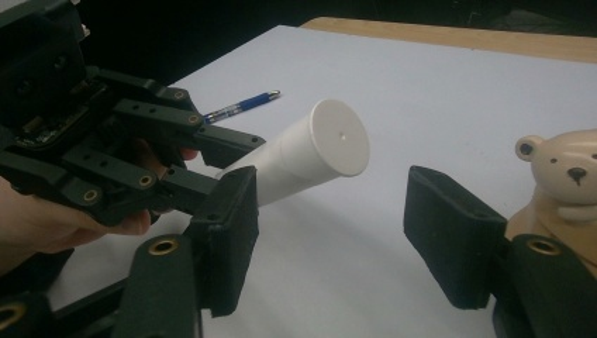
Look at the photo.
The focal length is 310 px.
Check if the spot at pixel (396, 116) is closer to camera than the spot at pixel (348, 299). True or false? false
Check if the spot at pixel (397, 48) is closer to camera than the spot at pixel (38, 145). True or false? false
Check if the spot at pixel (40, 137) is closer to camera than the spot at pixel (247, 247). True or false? false
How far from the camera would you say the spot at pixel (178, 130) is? approximately 15.5 cm
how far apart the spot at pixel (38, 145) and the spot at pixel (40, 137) approximately 0.5 cm
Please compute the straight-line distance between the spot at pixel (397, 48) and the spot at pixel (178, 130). approximately 35.7 cm
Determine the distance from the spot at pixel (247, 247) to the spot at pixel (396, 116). approximately 26.3 cm
